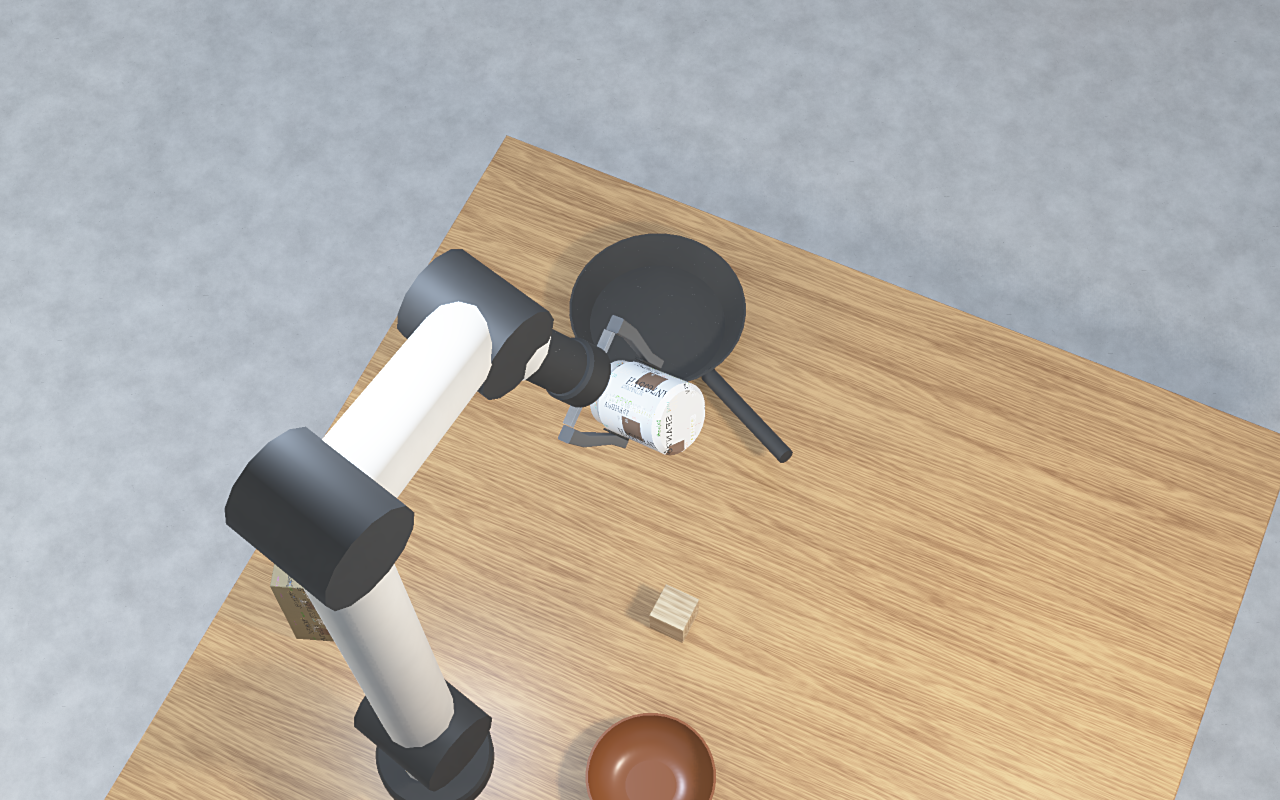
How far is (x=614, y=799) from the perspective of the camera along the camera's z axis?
2.23 metres

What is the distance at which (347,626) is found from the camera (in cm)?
169.7

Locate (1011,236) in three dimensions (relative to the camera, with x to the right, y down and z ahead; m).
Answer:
(0.693, -0.305, 3.450)

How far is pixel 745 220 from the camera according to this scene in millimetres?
3472

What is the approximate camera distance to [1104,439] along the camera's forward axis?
245.8 centimetres

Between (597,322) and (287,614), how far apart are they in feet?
1.95

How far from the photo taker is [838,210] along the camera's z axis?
3.48 m

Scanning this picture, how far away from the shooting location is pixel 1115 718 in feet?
7.49

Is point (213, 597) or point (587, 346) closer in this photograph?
point (587, 346)

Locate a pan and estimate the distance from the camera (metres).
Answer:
[670,313], 2.547 metres

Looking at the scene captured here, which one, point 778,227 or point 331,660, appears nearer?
point 331,660

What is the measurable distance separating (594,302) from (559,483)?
276mm

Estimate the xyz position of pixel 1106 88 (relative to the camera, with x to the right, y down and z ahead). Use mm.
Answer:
(909, -607, 3604)

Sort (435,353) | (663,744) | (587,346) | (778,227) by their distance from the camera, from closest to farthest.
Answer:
(435,353) → (587,346) → (663,744) → (778,227)

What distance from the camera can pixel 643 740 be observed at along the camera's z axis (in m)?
2.26

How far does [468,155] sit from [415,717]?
5.789 feet

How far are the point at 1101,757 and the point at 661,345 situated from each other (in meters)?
0.79

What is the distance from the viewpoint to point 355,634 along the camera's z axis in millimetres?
1717

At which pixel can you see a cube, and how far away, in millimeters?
(674, 613), 2301 millimeters
